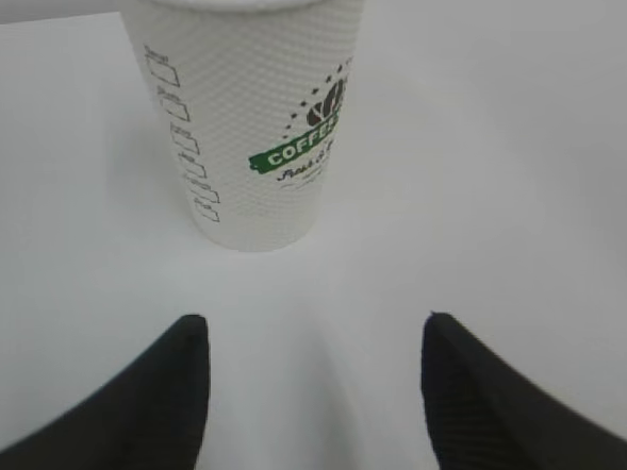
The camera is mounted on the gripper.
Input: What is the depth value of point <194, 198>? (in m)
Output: 0.204 metres.
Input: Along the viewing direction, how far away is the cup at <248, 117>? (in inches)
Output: 6.1 inches.
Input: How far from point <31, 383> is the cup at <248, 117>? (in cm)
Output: 11.9 centimetres.
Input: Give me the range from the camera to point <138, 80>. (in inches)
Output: 11.8 inches.
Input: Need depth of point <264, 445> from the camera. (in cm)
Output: 17.4 centimetres.
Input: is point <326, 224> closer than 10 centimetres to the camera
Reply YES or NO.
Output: NO.
